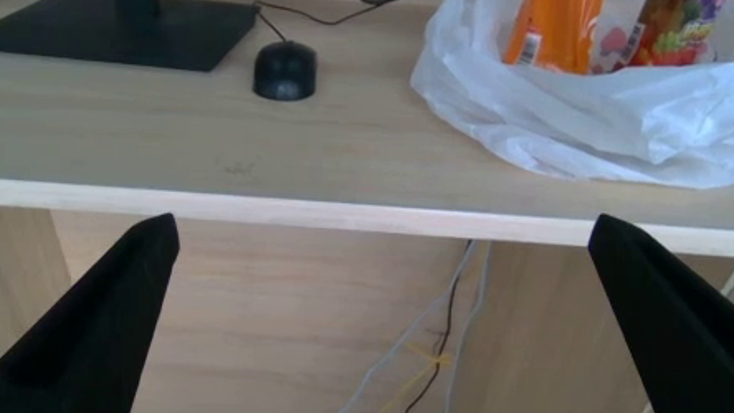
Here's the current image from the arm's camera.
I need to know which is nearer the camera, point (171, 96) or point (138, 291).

point (138, 291)

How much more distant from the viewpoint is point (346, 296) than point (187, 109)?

538 mm

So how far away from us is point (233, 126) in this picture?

393 mm

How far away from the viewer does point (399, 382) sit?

1059 mm

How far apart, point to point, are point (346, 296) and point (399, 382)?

242 mm

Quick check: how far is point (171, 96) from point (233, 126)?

75 mm

